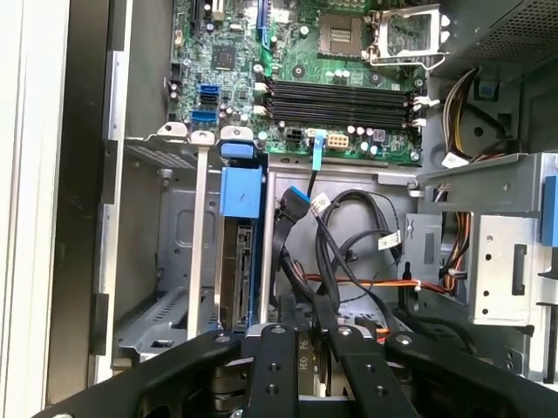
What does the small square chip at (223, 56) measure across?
Just about 0.8 inches.
